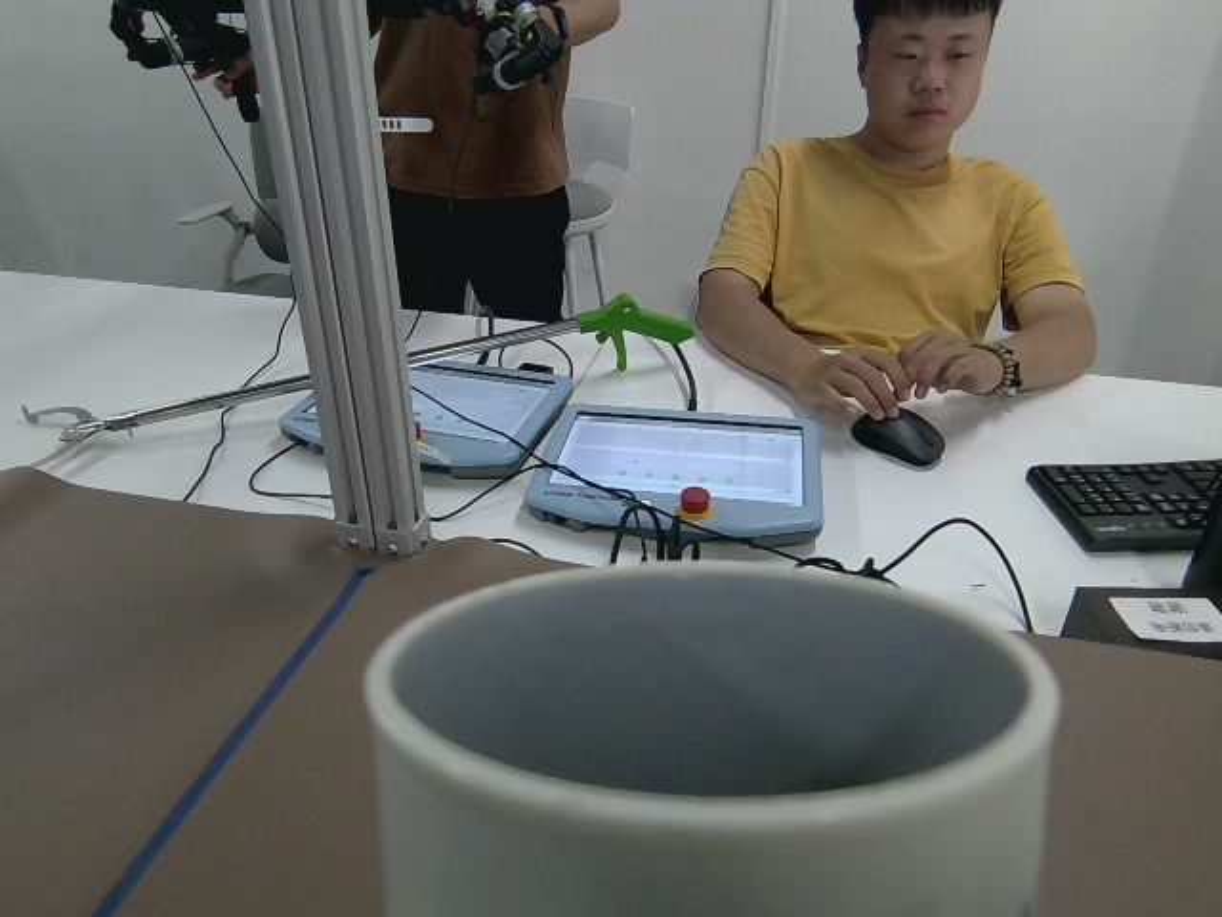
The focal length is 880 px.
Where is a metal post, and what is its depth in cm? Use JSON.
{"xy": [356, 287], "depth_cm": 57.4}
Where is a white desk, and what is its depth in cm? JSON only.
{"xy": [115, 323], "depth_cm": 135.5}
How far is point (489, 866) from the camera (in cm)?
9.9
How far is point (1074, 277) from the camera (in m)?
1.26
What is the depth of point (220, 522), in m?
0.72
